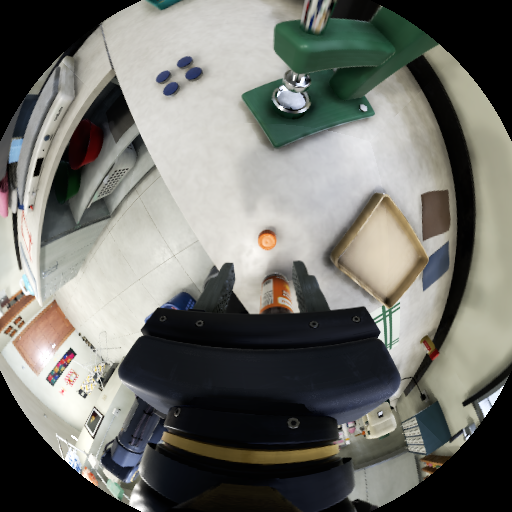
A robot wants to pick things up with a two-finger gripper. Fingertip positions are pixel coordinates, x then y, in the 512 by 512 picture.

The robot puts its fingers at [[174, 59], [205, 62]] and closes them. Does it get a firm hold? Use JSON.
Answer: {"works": true}

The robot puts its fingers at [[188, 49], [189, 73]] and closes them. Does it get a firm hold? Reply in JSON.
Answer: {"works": false, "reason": "blocked"}

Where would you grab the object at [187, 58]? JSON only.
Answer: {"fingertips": [[182, 74], [188, 54]]}

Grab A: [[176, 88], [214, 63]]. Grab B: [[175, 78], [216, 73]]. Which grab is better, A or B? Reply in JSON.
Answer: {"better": "B", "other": "blocked"}

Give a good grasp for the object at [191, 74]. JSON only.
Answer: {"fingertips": [[182, 77], [208, 73]]}

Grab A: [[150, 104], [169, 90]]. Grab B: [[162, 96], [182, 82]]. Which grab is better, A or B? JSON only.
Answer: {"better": "B", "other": "finger_hits_object"}

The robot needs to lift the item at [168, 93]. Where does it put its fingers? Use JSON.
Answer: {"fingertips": [[163, 101], [182, 80]]}

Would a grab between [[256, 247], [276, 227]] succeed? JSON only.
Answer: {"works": true}

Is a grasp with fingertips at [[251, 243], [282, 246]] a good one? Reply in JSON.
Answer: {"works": true}

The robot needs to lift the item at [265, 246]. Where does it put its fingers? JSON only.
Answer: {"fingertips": [[252, 238], [283, 238]]}

